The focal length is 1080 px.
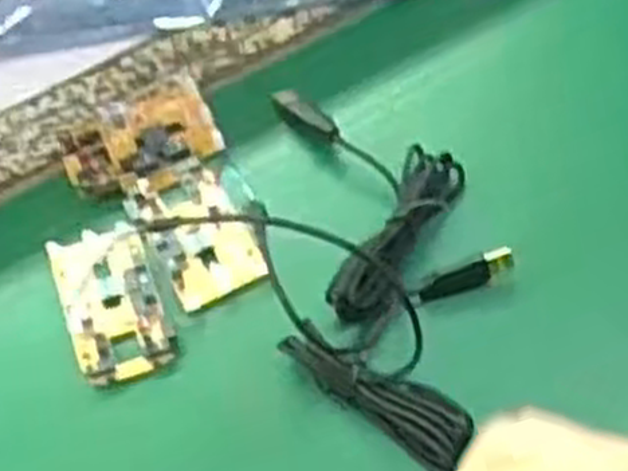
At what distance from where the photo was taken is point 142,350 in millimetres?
515

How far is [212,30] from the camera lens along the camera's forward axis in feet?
2.056

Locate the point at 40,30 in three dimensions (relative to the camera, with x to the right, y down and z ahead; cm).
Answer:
(-15.6, -11.6, 63.5)

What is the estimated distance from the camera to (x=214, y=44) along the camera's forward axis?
0.621m

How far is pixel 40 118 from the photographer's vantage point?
1.965ft

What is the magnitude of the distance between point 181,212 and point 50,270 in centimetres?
7.1

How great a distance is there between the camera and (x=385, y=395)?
475 millimetres

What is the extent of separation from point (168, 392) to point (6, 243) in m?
0.119

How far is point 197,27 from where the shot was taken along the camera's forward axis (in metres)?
0.628

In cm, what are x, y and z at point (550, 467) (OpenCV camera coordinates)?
(8.7, 8.5, 38.4)

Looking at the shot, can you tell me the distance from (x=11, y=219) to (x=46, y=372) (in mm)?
92

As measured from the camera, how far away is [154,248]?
1.772ft

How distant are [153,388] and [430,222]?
0.511 feet

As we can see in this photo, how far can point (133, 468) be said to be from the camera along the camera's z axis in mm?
498

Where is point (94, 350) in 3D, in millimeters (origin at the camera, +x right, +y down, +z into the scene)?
(-105, 56, 517)

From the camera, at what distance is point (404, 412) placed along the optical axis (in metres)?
0.471

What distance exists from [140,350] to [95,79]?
0.178 metres

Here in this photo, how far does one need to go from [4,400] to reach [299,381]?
13.9 cm
